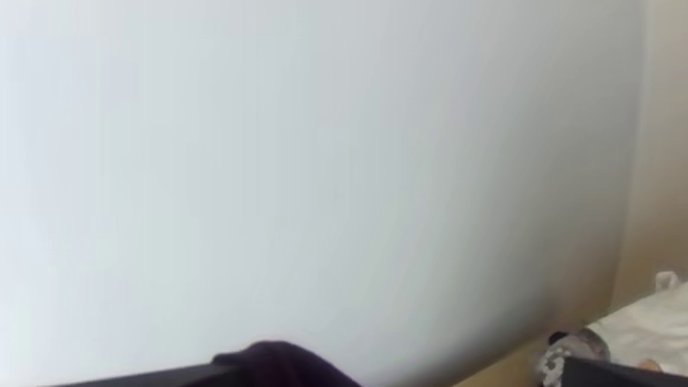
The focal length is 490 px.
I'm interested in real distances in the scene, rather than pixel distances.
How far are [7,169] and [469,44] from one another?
1.845ft

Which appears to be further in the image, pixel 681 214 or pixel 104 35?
pixel 681 214

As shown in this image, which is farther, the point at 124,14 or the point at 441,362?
the point at 441,362

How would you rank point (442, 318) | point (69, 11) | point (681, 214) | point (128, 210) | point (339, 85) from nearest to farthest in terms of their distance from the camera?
point (69, 11), point (128, 210), point (339, 85), point (442, 318), point (681, 214)

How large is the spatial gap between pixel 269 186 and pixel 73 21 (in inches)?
11.01

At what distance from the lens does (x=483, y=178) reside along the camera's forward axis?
26.81 inches

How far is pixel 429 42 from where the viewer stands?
579mm

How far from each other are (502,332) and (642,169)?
47.5 cm

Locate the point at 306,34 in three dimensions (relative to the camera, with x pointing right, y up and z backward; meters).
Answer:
(-0.045, 0.172, -0.508)

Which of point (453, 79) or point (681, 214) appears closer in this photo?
point (453, 79)

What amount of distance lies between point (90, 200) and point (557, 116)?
26.39 inches

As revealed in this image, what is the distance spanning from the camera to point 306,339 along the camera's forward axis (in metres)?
0.612

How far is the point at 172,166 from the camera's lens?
48.0cm

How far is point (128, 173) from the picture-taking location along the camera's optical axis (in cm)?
46.0

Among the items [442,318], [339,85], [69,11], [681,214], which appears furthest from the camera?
[681,214]

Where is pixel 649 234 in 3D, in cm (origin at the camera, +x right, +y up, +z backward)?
(72.3, -8.4, -98.9)

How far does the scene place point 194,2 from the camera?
44.5 centimetres

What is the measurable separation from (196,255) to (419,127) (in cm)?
31.3

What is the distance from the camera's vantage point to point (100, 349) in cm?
48.4

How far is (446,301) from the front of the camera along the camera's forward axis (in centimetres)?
71.5

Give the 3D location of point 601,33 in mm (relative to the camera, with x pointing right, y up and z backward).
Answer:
(431, 291, -723)

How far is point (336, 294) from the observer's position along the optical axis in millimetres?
616

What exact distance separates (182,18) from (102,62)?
0.089 m
